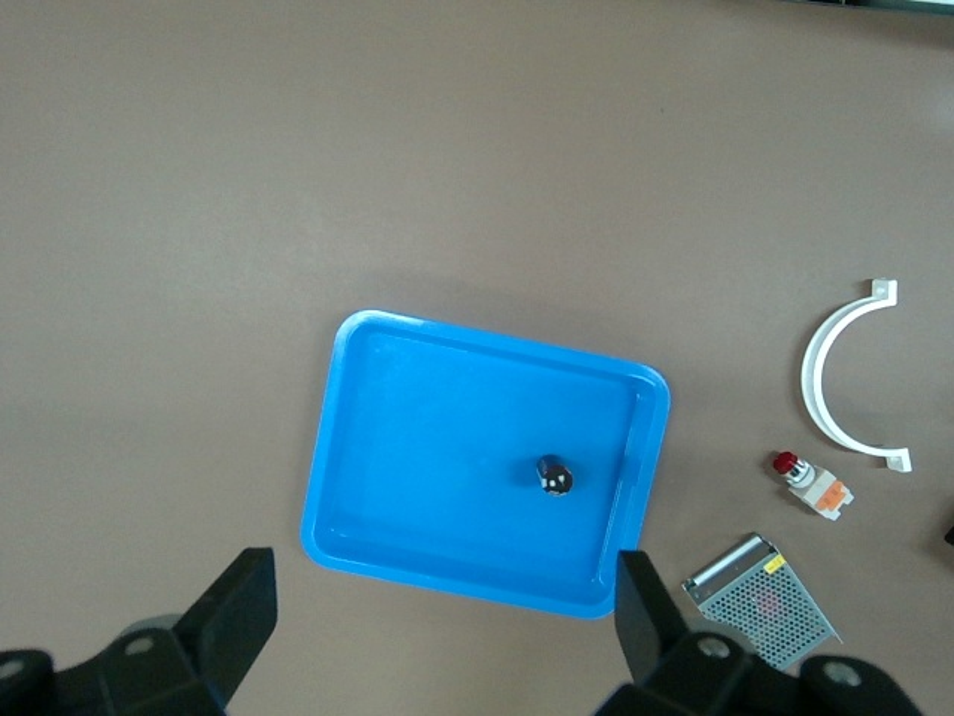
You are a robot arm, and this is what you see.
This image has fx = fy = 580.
**Question:** Please estimate how far the blue tray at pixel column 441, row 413 lies ahead of the gripper tips along its pointing axis. Give it in centimetres. Digits only.
**Answer:** 43.1

**Question:** How far apart sideways are the gripper tips and the blue tray, and in what direction, in centimetres? Digits only. Use signs: + is right.
**Answer:** -3.1

